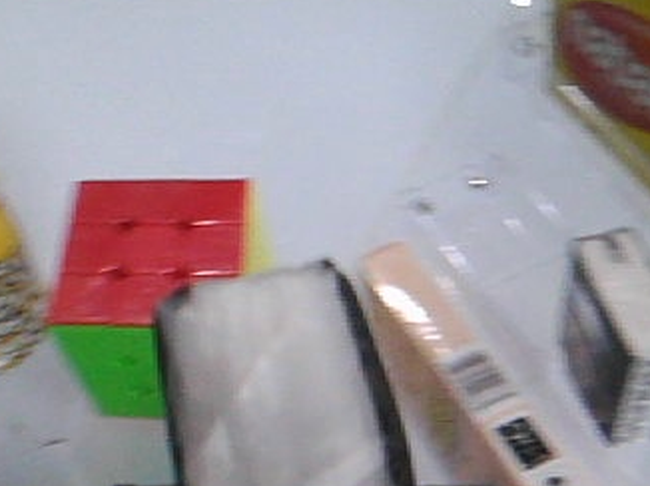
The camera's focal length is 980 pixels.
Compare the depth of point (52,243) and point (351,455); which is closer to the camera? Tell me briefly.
Closer: point (351,455)

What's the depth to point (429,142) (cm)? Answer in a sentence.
That's 60.3 centimeters.

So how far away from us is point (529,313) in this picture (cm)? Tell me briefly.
Roughly 51.9 centimeters.

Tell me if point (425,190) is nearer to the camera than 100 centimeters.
yes

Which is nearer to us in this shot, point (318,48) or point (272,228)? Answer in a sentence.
Point (272,228) is nearer.

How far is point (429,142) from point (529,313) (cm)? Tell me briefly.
About 13.6 centimeters, straight-line.

